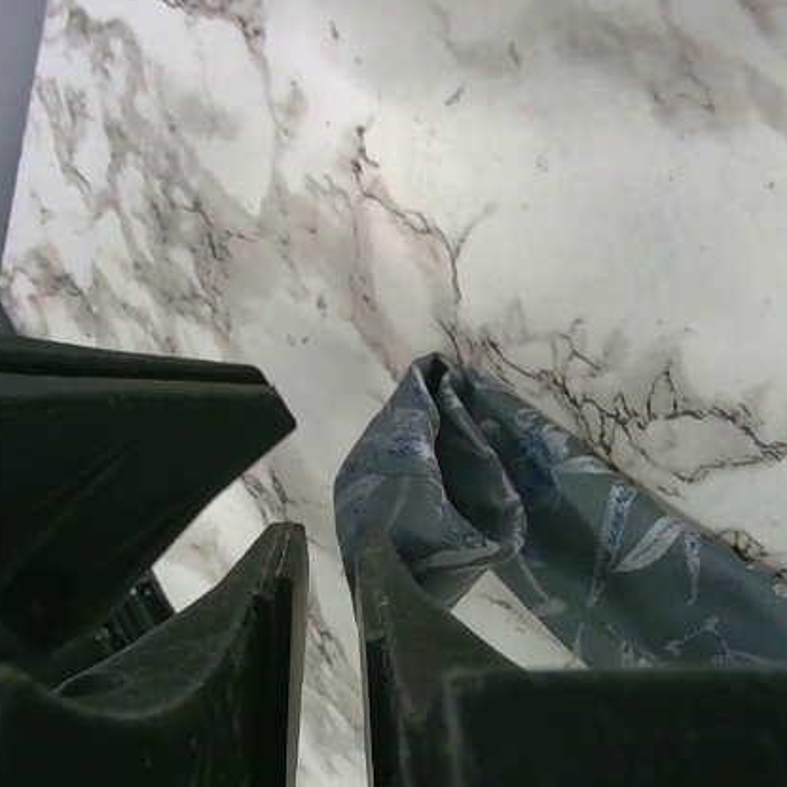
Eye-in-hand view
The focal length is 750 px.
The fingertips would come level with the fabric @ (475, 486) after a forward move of 0.020m.
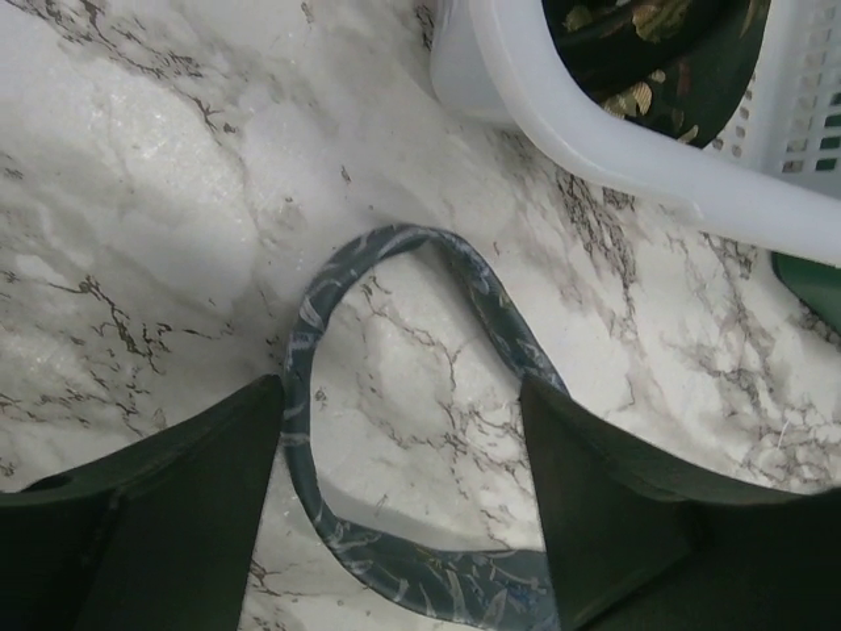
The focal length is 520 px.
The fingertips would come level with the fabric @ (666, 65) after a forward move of 0.069m.
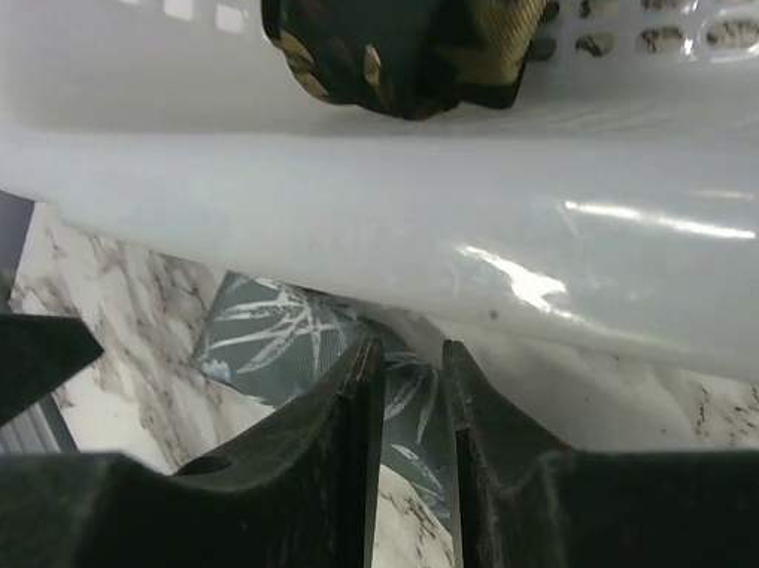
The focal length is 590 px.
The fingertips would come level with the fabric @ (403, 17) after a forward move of 0.016m.
